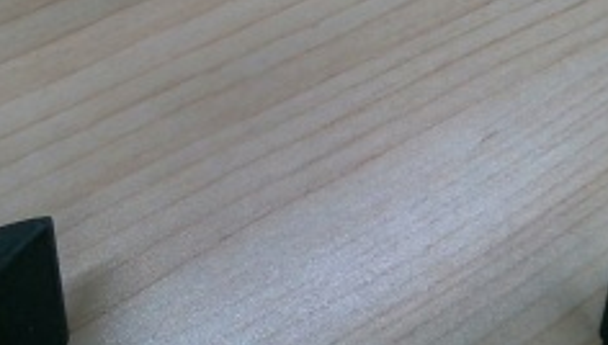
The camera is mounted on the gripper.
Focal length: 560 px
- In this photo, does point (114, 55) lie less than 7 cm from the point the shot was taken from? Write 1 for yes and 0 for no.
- 0
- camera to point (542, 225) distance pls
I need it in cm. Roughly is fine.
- about 14 cm
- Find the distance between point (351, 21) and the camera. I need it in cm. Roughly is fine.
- about 17 cm
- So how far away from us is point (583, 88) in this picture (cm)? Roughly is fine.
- about 16 cm
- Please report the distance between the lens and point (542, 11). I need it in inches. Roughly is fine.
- about 7 in
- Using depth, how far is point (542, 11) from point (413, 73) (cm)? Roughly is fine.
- about 5 cm
